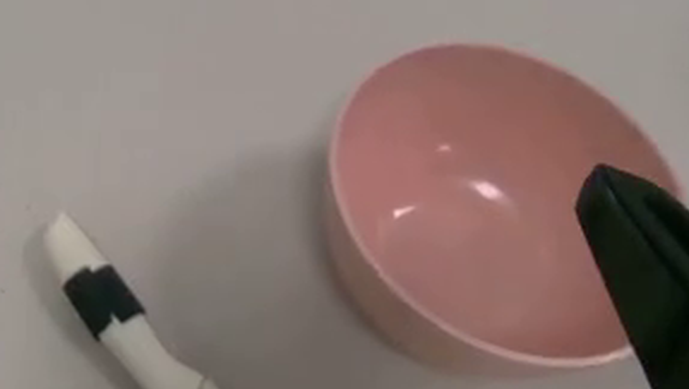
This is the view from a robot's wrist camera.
Give me the range from the camera to point <442, 344>.
A) 603 mm
B) 1267 mm
C) 287 mm
-> C)
Between point <176, 253> and point <656, 85>, what's the distance?
A) 143 mm
B) 314 mm
-> B)
What's the camera depth reading for point <656, 85>?
A) 499 mm
B) 287 mm
-> A)
Looking at this photo, what's the depth of point <176, 253>?
A) 1958 mm
B) 616 mm
C) 345 mm
D) 1098 mm
-> C)
